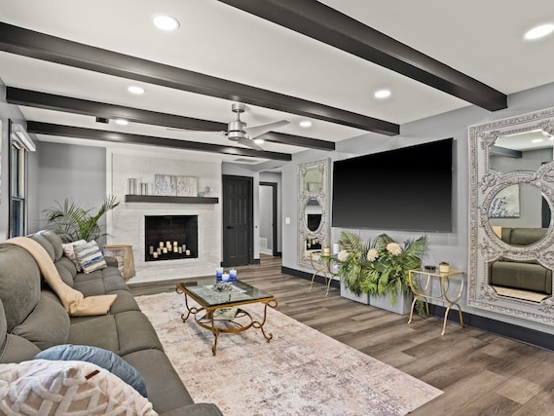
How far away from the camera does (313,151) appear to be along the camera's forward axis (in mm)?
5851

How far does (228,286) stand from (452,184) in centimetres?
280

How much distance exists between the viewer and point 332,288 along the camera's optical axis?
5.31 meters

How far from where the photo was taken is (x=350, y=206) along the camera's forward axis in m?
4.92

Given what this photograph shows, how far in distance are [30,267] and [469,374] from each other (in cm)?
323

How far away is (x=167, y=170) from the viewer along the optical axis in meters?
6.24

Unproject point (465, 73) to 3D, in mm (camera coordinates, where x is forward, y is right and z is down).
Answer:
(2826, 1634, -1165)

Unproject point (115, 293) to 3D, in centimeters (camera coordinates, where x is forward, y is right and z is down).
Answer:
(298, -153, 81)

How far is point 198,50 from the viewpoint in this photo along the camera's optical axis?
2.34 m

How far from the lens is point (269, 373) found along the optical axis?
8.12 ft

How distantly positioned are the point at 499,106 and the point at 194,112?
10.7 ft

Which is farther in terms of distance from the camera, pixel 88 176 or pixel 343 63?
pixel 88 176

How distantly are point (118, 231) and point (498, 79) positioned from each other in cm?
586

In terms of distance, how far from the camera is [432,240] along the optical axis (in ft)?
13.1

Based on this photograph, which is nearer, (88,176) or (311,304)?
(311,304)

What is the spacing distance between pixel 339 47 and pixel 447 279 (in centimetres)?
300

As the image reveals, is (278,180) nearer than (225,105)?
No

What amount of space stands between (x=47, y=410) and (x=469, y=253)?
3904mm

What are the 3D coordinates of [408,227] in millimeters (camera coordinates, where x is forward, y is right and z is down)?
(4134, 1671, 248)

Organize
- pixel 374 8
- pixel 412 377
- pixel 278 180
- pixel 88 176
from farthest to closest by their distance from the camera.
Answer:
pixel 278 180 > pixel 88 176 > pixel 412 377 > pixel 374 8

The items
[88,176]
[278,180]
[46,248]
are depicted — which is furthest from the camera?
[278,180]

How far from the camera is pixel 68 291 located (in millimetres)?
2454

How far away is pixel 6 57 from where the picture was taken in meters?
2.45
